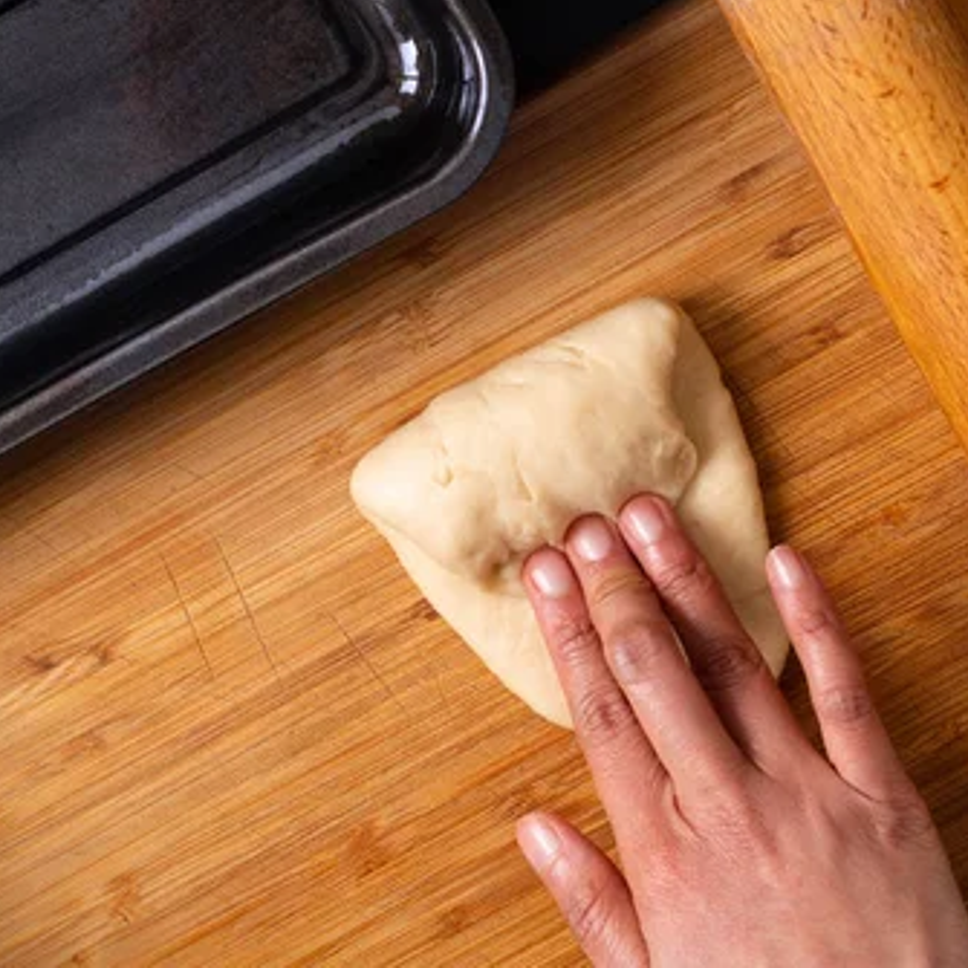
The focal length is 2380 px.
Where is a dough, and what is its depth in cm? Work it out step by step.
Position in the image: (564, 472)
Edge pixels: (391, 541), (738, 420)
Size in the image = sqrt((738 - 391)^2 + (541 - 420)^2) = 367 px
Actual size ≈ 10.3 cm
Depth = focal length * actual size / size in the image = 2380 * 10.3 / 367 = 66.8 cm
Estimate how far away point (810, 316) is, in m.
0.687
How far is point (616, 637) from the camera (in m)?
0.664
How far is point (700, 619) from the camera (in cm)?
67.1
